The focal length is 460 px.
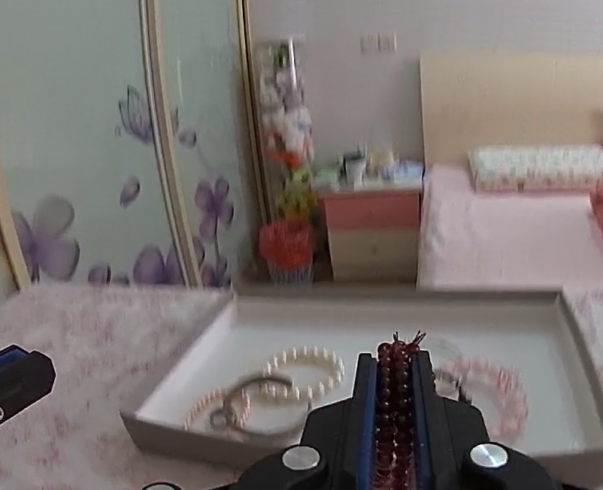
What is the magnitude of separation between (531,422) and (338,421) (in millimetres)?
248

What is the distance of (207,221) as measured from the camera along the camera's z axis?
1.96 metres

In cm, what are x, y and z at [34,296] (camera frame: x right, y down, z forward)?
(-41.6, 7.5, 62.8)

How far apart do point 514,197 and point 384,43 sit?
103.6 centimetres

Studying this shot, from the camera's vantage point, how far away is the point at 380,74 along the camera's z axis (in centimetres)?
218.5

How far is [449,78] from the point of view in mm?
2033

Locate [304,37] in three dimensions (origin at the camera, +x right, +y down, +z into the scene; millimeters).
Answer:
(-21, -1058, 2215)

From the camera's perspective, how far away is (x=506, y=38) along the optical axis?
1.94 m

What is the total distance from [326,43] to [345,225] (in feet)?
3.09

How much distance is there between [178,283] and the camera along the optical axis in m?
1.77

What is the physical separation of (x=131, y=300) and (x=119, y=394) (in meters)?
0.20

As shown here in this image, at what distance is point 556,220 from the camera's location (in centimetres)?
138.6

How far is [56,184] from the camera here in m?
1.17

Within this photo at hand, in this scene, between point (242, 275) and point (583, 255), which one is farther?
point (242, 275)

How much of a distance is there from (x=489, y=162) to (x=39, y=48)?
1.73 m

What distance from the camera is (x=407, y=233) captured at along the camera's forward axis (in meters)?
2.04

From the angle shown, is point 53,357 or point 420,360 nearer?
point 420,360

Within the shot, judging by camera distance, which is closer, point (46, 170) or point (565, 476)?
point (565, 476)

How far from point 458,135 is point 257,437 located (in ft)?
6.78

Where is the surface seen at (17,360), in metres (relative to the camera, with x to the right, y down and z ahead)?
(-0.122, 0.046, 0.164)

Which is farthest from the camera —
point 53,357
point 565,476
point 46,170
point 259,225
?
point 259,225

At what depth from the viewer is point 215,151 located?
203.3 centimetres

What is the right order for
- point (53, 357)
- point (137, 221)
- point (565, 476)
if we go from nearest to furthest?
point (565, 476), point (53, 357), point (137, 221)
